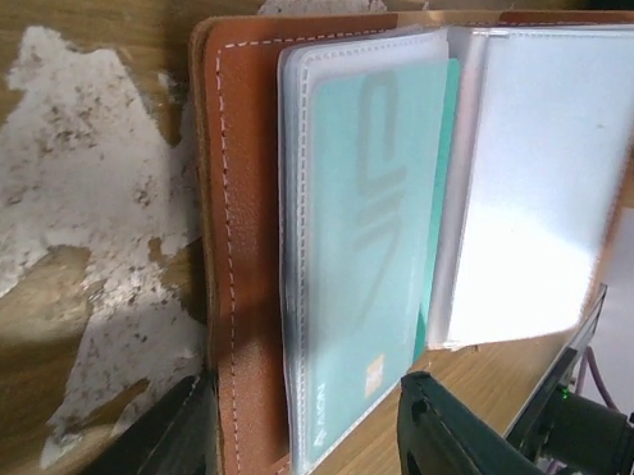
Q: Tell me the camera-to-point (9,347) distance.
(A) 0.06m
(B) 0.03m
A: A
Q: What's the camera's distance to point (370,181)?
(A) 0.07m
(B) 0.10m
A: B
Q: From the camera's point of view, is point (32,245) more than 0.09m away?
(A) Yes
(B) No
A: B
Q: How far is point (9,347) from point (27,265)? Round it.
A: 0.01m
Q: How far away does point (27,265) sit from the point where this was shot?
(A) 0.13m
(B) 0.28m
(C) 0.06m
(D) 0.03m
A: C
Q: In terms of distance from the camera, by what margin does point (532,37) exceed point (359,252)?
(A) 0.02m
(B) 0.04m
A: A
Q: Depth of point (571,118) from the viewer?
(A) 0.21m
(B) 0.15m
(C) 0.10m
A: B
